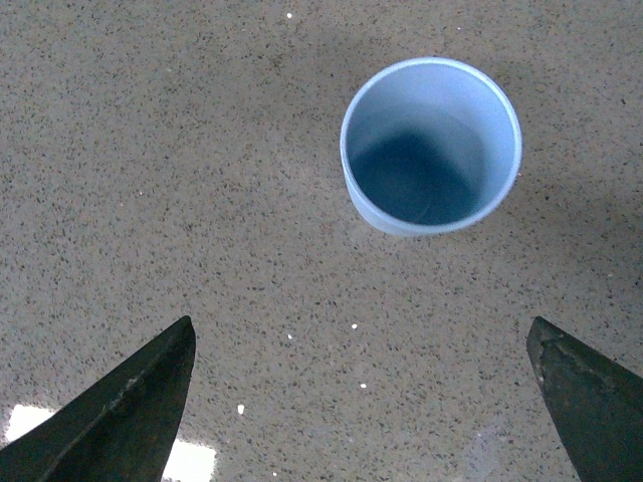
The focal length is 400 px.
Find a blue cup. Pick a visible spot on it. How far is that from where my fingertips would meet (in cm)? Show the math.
Where the fingertips would meet: pixel (356, 331), depth: about 10.2 cm
Blue cup: pixel (432, 140), depth: about 24.2 cm
Ahead = object depth - fingertip depth = 24.2 - 10.2 = 14.0 cm
Right of the fingertips: about 5.8 cm
Down from the fingertips: about -8.6 cm
Distance = sqrt(ahead^2 + right^2 + down^2) = sqrt(14.0^2 + 5.8^2 + (-8.6)^2) = 17.4 cm
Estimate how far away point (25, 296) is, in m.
0.27
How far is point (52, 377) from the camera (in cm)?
26.4
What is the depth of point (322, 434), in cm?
25.4
